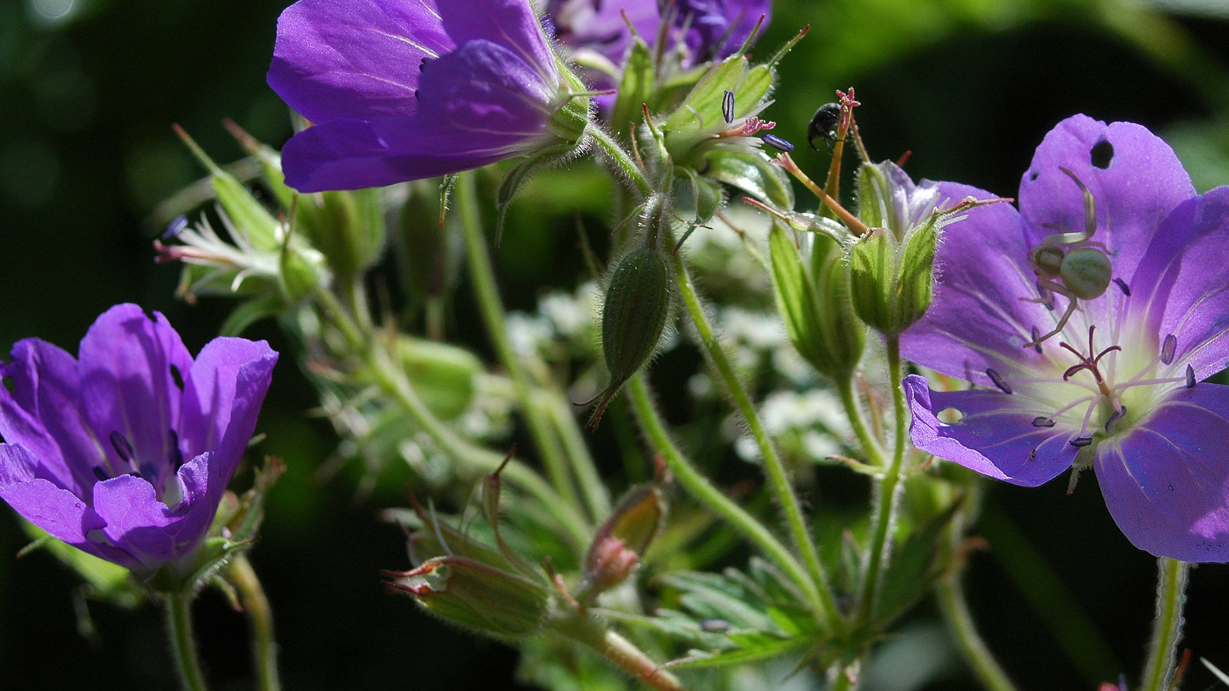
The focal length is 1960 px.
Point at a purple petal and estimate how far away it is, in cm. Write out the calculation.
Pixel: (441, 128)
Opposite edges: (286, 175), (547, 85)
Span in the image = sqrt((547 - 286)^2 + (175 - 85)^2) = 276 px
Physical span ≈ 1.8 cm
Depth = focal length * physical span / span in the image = 1960 * 1.8 / 276 = 12.8 cm
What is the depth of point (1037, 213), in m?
0.135
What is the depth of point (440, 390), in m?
0.184
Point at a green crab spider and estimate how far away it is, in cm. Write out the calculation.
Pixel: (1071, 263)
Opposite edges: (1037, 347), (1086, 184)
Span in the image = sqrt((1086 - 1037)^2 + (347 - 184)^2) = 170 px
Physical span ≈ 1.1 cm
Depth = focal length * physical span / span in the image = 1960 * 1.1 / 170 = 12.7 cm
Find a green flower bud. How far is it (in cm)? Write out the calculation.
Pixel: (631, 318)
Opposite edges: (593, 429), (655, 240)
Span in the image = sqrt((655 - 593)^2 + (429 - 240)^2) = 199 px
Physical span ≈ 1.3 cm
Depth = focal length * physical span / span in the image = 1960 * 1.3 / 199 = 12.8 cm
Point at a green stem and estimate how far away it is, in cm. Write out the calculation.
Pixel: (762, 441)
Opposite edges: (675, 254), (838, 624)
Span in the image = sqrt((838 - 675)^2 + (624 - 254)^2) = 404 px
Physical span ≈ 2.9 cm
Depth = focal length * physical span / span in the image = 1960 * 2.9 / 404 = 14.1 cm
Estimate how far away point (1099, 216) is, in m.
0.135
